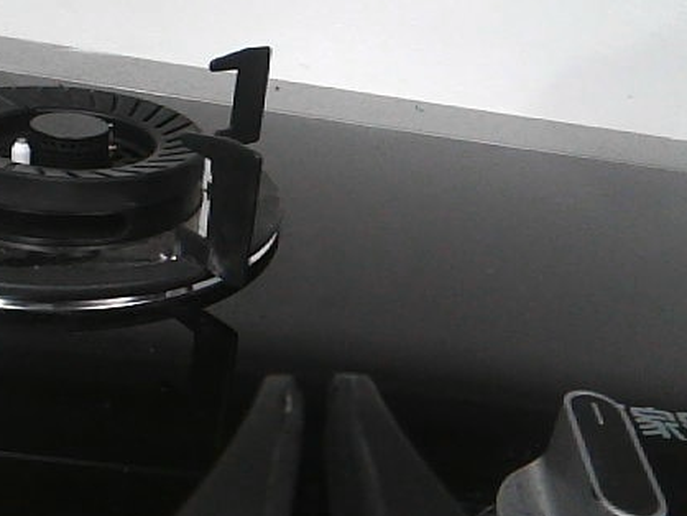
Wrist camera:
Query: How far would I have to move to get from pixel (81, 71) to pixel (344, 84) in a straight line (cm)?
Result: Looks like 18.5 centimeters.
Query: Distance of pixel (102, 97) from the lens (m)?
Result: It's roughly 0.363 meters from the lens.
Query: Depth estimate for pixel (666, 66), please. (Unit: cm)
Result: Estimated at 58.8 centimeters.
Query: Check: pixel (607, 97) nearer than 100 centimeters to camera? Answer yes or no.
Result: Yes
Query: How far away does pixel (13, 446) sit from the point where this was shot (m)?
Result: It's roughly 0.211 meters from the lens.
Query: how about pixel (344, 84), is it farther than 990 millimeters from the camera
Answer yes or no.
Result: No
